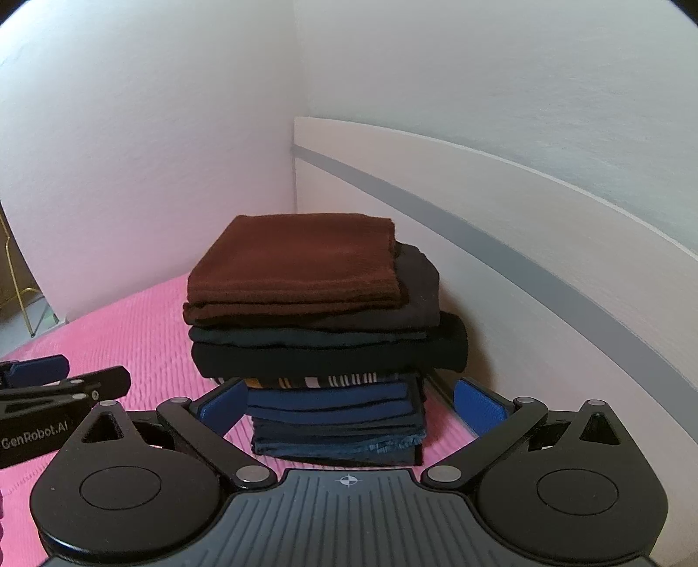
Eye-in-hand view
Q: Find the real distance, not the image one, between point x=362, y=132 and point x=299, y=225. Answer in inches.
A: 14.8 in
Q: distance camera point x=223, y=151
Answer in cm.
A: 99.3 cm
